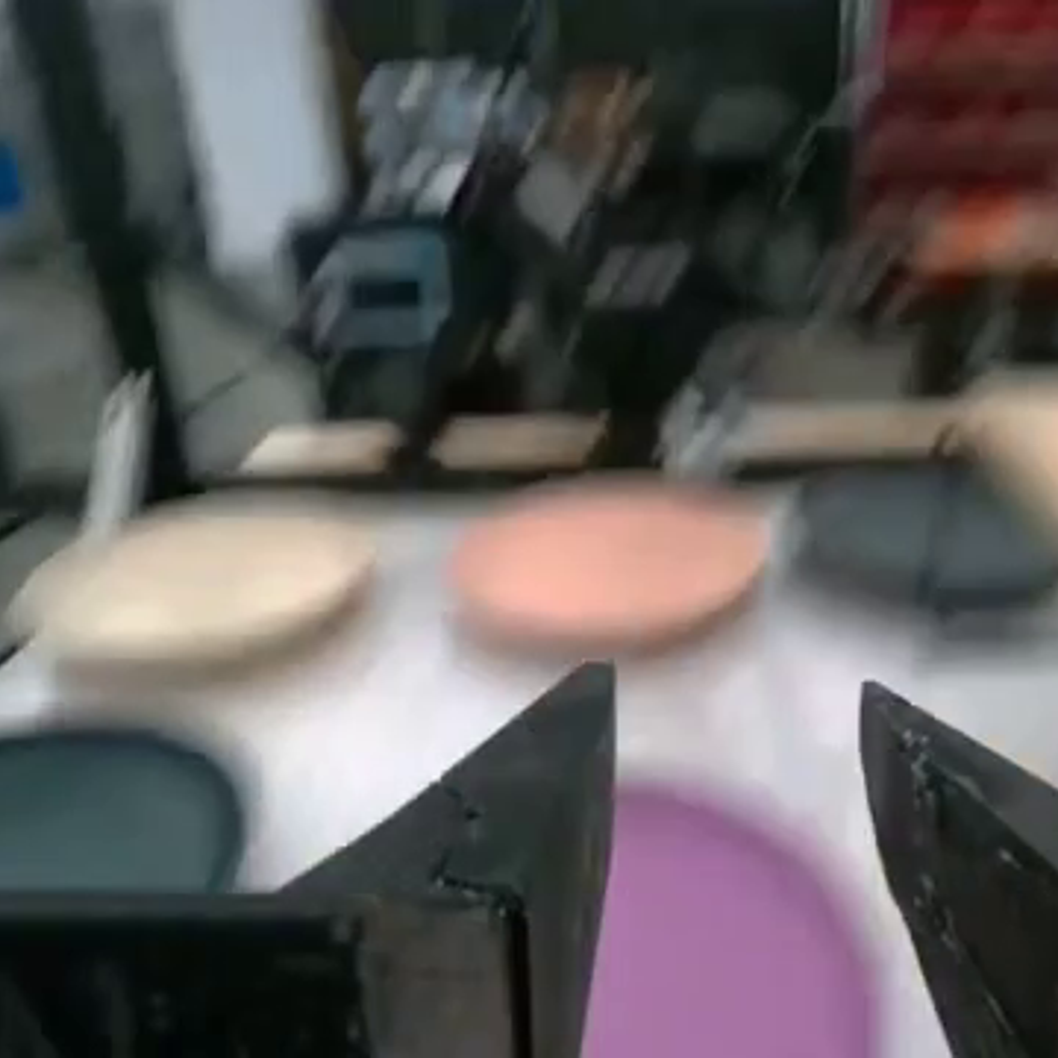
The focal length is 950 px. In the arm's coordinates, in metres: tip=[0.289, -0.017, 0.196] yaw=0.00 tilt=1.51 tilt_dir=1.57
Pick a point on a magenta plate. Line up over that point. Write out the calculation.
Magenta plate: at (730, 959)
Where the gripper would land: below the picture
Offset right in the picture: about 0.012 m
Offset up in the picture: about 0.141 m
Picture right, in the arm's axes = (cos(yaw), sin(yaw)) = (cos(0.00), sin(0.00)) = (1.000, 0.000)
Picture up, in the arm's axes = (-sin(yaw), cos(yaw)) = (0.000, 1.000)
Move = offset right * picture right + offset up * picture up = 0.012 * (1.000, 0.000) + 0.141 * (0.000, 1.000) = (0.012, 0.141) m
Target = tip + move = (0.289, -0.017) + (0.012, 0.141) = (0.301, 0.124) m
Distance to move = sqrt(0.012^2 + 0.141^2) = 0.142 m
Lined up already (within 0.02 m)? 0.142 >= 0.02, so no
